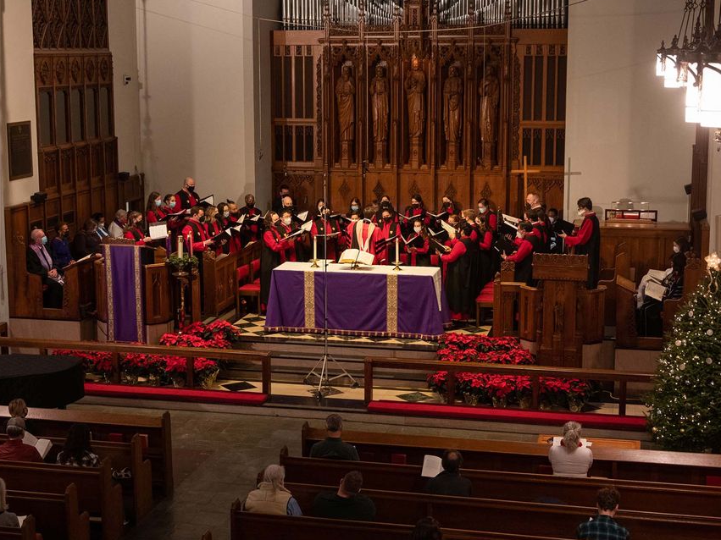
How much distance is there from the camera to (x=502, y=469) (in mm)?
10068

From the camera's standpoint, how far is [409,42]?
1998 centimetres

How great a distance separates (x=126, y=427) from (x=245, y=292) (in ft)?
20.2

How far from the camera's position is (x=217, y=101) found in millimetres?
20198

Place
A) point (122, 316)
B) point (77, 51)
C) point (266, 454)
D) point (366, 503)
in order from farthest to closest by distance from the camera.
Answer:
point (77, 51) → point (122, 316) → point (266, 454) → point (366, 503)

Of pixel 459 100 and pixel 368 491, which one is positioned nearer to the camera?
pixel 368 491

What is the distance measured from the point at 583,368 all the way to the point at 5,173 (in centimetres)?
838

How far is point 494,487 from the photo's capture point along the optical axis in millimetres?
9150

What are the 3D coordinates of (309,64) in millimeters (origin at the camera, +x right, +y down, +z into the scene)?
(-957, -3870, 20716)

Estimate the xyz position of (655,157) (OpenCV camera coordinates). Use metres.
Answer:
(4.97, -1.89, 18.42)

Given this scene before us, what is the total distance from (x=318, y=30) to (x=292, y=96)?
1323 mm

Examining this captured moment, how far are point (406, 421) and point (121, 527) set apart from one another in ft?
13.7

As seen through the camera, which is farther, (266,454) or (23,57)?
(23,57)

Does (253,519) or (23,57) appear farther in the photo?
(23,57)

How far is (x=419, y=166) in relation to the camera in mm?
20337

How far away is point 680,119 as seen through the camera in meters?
18.2

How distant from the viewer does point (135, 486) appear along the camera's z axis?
9946 mm

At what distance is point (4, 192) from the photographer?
1544 cm

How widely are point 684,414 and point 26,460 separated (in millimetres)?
6205

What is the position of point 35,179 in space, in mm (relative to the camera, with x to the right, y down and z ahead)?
(-4802, -1332, 16308)

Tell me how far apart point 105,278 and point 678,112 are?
9.74 m

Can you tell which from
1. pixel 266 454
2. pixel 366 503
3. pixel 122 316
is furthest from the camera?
pixel 122 316

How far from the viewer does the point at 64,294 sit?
15.2 metres
